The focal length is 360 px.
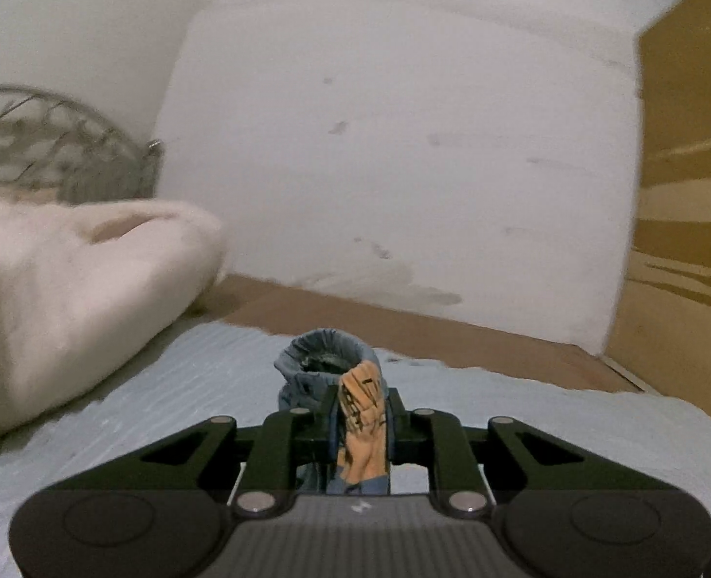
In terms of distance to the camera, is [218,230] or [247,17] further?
[247,17]

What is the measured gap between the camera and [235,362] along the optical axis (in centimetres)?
55.7

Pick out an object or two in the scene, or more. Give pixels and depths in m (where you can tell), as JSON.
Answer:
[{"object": "wooden cabinet", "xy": [690, 214]}, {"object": "white wall", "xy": [408, 166], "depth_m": 1.434}, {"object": "pants", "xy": [359, 400]}, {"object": "brown ledge", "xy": [408, 327]}, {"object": "white pillow", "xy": [67, 288], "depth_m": 0.341}, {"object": "metal headboard", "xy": [57, 141]}]

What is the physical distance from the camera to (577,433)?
17.90 inches

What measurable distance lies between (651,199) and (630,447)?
127.2 cm

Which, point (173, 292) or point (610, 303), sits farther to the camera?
point (610, 303)

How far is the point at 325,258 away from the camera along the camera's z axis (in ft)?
5.045

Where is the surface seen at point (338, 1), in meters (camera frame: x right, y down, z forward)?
(-0.091, -1.420, 1.361)

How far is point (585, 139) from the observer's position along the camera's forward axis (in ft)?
4.219

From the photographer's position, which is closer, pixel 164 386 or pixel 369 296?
pixel 164 386

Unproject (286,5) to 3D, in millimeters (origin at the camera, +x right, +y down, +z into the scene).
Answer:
(-356, -1447, 1396)

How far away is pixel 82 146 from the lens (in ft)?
3.581

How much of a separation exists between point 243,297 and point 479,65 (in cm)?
139.4

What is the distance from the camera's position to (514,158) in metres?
1.358

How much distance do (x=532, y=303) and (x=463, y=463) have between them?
5.043 feet

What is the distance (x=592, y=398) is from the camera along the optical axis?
1.985ft

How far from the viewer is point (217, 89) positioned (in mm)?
1509

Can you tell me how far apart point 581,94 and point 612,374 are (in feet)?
4.070
